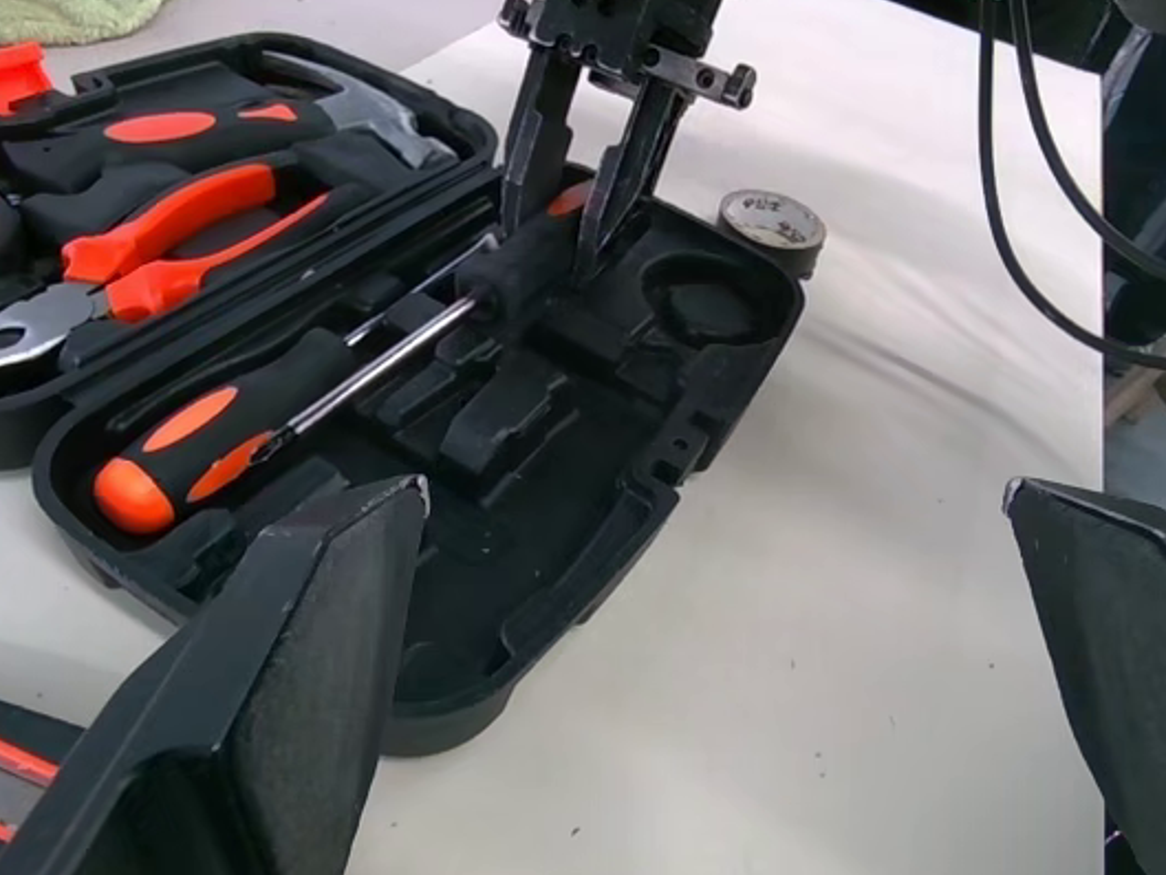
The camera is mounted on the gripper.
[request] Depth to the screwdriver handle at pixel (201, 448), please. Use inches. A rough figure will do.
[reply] roughly 9 in
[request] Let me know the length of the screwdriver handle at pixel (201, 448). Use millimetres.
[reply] roughly 79 mm
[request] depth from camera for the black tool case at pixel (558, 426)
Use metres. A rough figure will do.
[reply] roughly 0.27 m
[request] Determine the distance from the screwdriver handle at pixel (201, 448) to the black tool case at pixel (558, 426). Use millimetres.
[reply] roughly 101 mm
